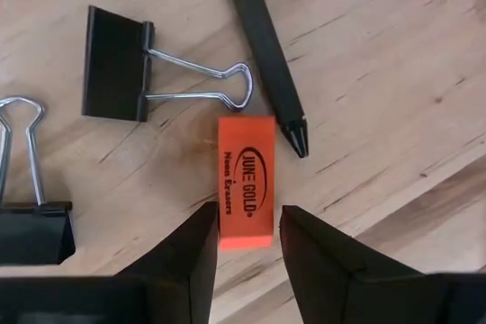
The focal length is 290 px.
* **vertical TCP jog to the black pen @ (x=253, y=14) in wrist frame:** 0.067 metres up
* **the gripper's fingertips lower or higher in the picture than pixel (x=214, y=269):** higher
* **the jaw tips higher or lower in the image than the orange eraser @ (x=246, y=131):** lower
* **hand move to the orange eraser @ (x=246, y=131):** 0.003 metres to the left, 0.032 metres up, 0.004 metres back
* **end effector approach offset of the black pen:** 0.008 metres
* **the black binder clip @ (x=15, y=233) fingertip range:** 0.079 metres
